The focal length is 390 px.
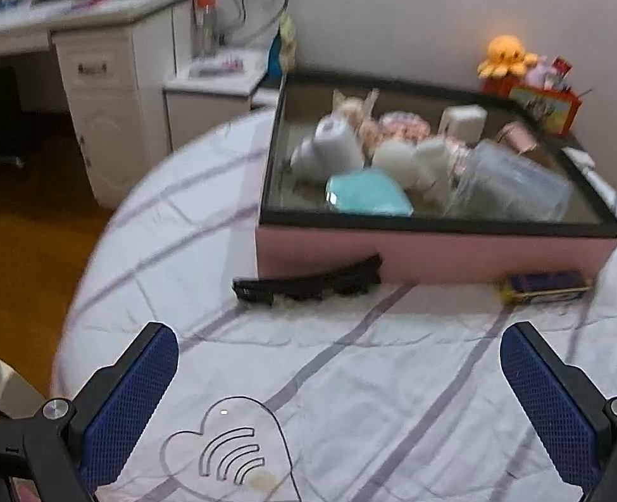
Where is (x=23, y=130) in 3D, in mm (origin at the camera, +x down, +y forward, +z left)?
(-581, 1574, 1519)

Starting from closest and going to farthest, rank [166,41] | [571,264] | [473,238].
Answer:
[473,238] < [571,264] < [166,41]

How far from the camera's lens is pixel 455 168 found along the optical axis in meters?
0.335

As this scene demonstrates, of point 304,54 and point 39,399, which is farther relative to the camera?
point 304,54

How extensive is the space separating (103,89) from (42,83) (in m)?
1.095

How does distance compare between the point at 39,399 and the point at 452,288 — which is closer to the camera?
the point at 452,288

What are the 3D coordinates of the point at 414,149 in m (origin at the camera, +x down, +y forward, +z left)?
(-0.081, 0.300, -0.085)

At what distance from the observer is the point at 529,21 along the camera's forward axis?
42.27 inches

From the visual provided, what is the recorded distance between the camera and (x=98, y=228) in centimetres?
126.3

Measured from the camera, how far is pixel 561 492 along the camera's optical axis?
0.503ft

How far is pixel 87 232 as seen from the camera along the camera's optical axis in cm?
124.4

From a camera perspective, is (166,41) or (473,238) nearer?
(473,238)

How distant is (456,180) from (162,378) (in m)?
0.311

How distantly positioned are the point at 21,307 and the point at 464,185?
1.280 meters

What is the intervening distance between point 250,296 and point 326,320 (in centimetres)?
4.9

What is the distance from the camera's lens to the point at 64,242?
1199 millimetres

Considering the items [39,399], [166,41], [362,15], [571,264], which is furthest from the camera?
[362,15]

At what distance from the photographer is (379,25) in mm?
1213

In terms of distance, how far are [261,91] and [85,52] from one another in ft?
1.894

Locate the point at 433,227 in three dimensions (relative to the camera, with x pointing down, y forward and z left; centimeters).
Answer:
(-1.4, 22.9, -7.6)

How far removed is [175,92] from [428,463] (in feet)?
4.028

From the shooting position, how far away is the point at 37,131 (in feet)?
5.505

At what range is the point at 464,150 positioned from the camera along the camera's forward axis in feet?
1.122
